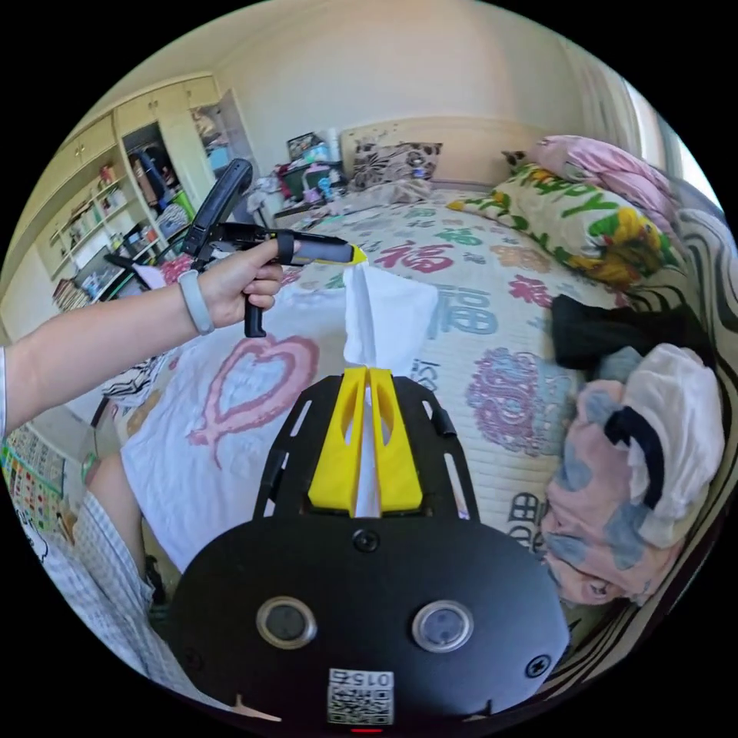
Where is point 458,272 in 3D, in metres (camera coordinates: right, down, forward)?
(0.195, -0.216, 0.412)

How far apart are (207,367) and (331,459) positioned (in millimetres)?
462

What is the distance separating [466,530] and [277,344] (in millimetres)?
388

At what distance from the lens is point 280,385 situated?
31.1cm

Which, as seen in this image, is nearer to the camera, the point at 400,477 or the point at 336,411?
the point at 400,477

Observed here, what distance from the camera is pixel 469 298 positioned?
13.94 inches

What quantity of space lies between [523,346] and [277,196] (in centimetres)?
211.4

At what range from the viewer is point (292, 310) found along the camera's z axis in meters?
0.428

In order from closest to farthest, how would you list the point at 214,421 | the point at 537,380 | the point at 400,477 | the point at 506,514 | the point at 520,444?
the point at 400,477
the point at 506,514
the point at 520,444
the point at 537,380
the point at 214,421

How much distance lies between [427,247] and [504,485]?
0.565 metres

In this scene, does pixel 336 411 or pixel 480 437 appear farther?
pixel 480 437

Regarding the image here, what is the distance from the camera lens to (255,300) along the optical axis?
0.697ft

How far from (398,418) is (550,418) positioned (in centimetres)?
25.2

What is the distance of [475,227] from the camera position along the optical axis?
1.918ft

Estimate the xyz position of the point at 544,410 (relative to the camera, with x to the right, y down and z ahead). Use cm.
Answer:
(22.3, 4.7, 21.6)

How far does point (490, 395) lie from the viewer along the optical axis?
24.2cm

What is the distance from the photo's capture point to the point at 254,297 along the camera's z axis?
8.31 inches

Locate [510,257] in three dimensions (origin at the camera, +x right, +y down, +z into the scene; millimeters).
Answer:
(370, -302, 444)

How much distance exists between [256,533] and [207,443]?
1.058 feet

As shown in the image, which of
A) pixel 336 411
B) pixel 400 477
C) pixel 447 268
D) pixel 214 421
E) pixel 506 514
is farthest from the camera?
pixel 447 268

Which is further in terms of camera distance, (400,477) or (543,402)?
(543,402)

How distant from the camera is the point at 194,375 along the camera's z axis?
38.6cm

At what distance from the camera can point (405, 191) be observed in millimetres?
885
